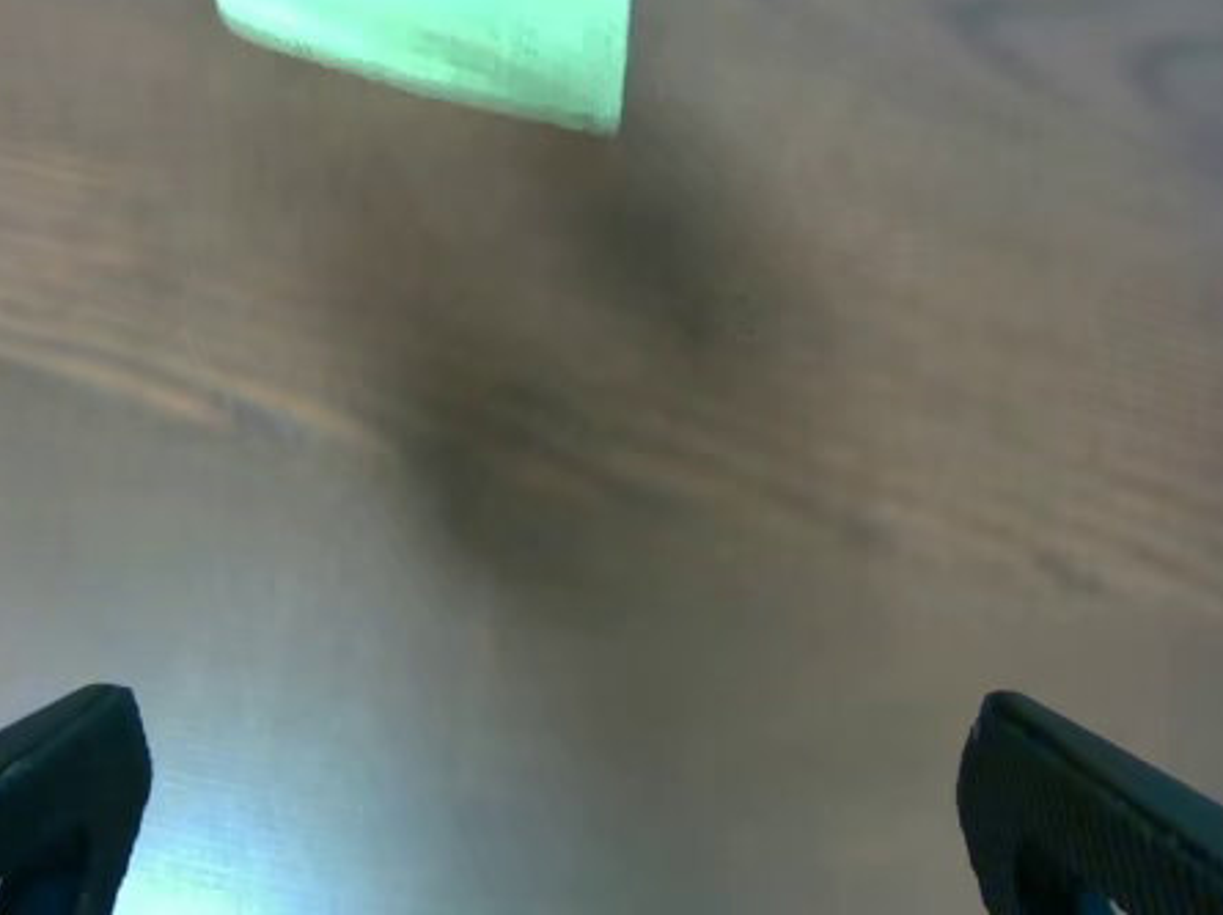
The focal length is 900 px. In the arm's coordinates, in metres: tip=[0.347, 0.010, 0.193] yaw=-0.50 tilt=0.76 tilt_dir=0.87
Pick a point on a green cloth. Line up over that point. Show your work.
Green cloth: at (474, 12)
Where the gripper would land: (419, 703)
Offset right in the image ≈ 0.007 m
Offset up in the image ≈ 0.249 m
Image right, in the arm's axes = (cos(yaw), sin(yaw)) = (cos(-0.50), sin(-0.50)) = (0.878, -0.479)
Image up, in the arm's axes = (-sin(yaw), cos(yaw)) = (0.479, 0.878)
Move = offset right × image right + offset up × image up = 0.007 × (0.878, -0.479) + 0.249 × (0.479, 0.878) = (0.125, 0.215) m
New position = tip + move = (0.347, 0.010) + (0.125, 0.215) = (0.472, 0.225) m
Distance to move = √(0.125² + 0.215²) = 0.249 m
Lined up to begin with (within 0.02 m)? 0.249 ≥ 0.02, so no
